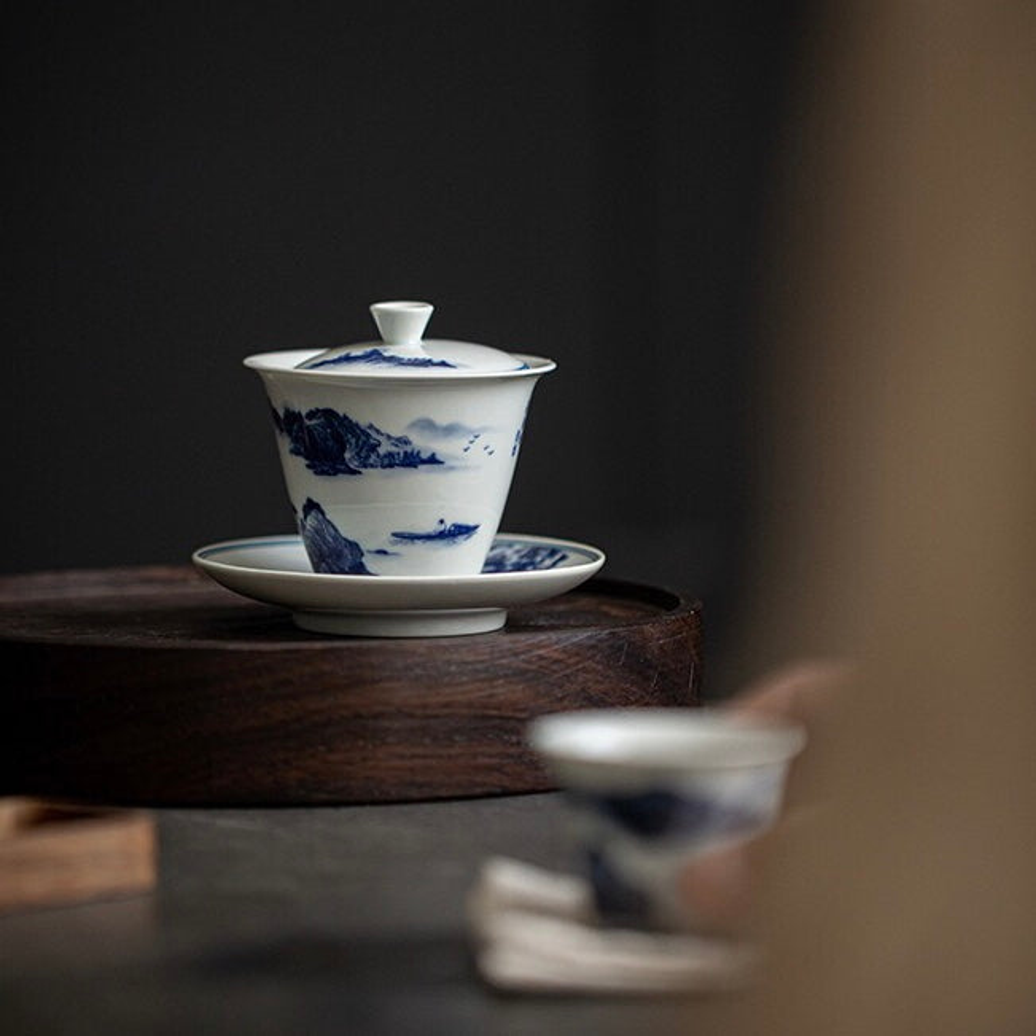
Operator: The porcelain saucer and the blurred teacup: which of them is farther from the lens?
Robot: The porcelain saucer
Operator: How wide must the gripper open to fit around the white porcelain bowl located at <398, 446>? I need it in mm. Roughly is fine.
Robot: About 88 mm
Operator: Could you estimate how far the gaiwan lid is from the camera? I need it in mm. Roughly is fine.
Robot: About 885 mm
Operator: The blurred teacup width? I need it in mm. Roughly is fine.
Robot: About 56 mm
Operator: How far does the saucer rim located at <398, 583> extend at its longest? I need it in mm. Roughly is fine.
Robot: About 129 mm
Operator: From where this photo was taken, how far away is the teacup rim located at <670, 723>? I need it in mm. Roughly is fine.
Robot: About 697 mm
